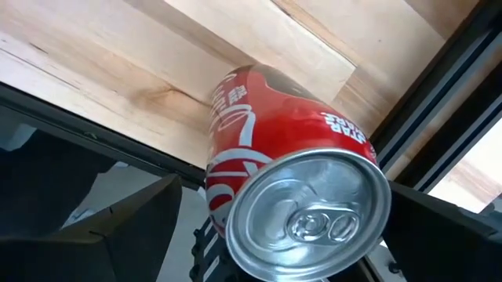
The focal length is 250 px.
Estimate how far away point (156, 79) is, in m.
0.174
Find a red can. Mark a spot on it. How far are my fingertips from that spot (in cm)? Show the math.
Where the fingertips would meet: at (280, 184), depth: about 10.9 cm
Red can: at (290, 188), depth: about 7.5 cm
Forward = object depth - fingertip depth = 7.5 - 10.9 = -3.4 cm
Right of the fingertips: about 0.0 cm
Down from the fingertips: about -0.5 cm
Distance = sqrt(forward^2 + right^2 + down^2) = sqrt((-3.4)^2 + 0.0^2 + (-0.5)^2) = 3.4 cm
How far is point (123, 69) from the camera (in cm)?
16.8
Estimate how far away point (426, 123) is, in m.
0.205
